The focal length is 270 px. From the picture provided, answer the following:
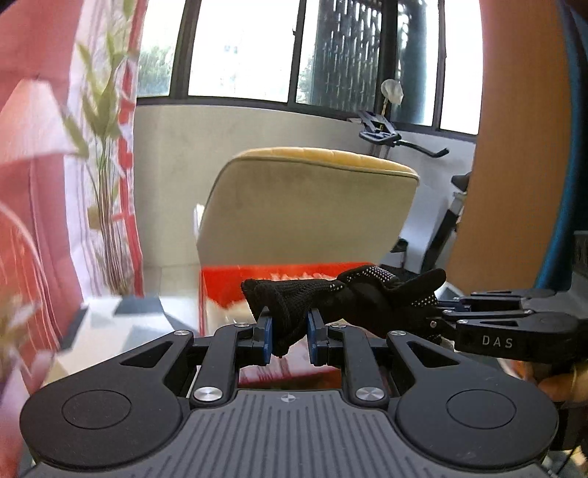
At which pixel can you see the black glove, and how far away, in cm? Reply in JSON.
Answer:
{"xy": [345, 294], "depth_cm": 17.2}

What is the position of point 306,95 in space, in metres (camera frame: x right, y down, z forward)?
(0.122, -1.071, 1.717)

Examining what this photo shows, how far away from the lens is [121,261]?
0.676 metres

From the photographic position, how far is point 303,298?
153mm

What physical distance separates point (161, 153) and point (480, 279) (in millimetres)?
1632

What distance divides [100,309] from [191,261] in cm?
131.4

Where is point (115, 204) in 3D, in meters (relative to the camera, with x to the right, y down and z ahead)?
(-0.466, -0.117, 0.625)

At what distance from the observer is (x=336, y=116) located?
5.912 ft

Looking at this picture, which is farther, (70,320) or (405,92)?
(405,92)

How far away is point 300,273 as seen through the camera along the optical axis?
0.459m

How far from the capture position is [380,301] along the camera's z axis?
18.2 cm

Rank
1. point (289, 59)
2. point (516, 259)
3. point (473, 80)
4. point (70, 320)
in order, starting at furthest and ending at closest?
point (289, 59), point (473, 80), point (516, 259), point (70, 320)

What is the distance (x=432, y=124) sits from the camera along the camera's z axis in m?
1.505

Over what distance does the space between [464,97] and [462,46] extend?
1.251ft

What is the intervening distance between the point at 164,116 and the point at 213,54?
52.9 centimetres

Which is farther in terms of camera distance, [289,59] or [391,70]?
[391,70]

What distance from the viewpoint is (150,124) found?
1320mm

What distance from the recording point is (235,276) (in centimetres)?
42.9
